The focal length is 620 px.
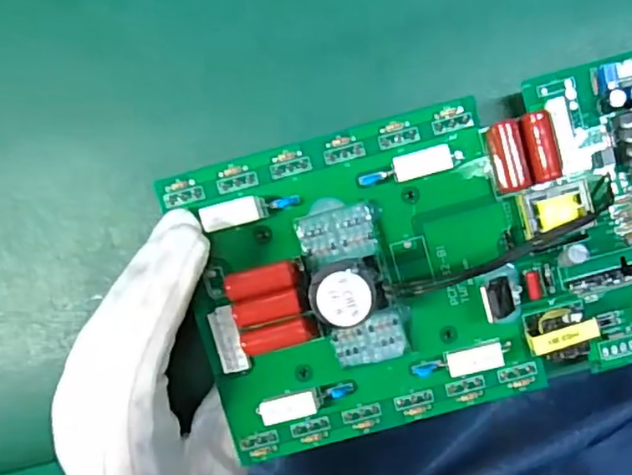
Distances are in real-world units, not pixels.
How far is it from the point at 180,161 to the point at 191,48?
0.173ft

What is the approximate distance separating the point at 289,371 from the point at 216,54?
0.488ft

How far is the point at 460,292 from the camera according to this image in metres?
0.252

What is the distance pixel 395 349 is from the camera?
9.95 inches

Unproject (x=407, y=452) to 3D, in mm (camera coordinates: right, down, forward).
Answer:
(59, 135, 375)

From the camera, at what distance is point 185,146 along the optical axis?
0.996 ft

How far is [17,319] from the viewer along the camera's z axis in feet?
1.050

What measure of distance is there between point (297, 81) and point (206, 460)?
0.562 ft

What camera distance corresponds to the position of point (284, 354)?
268mm

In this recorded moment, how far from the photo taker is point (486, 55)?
11.11 inches

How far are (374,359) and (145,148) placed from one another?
144 millimetres

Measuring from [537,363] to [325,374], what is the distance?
3.56 inches

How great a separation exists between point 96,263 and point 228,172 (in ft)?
0.281

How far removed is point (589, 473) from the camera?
0.358 meters

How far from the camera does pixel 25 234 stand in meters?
0.318

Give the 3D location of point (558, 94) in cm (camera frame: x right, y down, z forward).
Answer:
(10.0, -5.8, 24.0)

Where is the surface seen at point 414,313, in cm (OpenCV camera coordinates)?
(4.3, 3.3, 25.7)

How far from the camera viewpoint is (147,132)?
309 millimetres

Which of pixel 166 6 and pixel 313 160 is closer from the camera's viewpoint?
pixel 313 160

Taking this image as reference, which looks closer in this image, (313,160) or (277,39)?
(313,160)
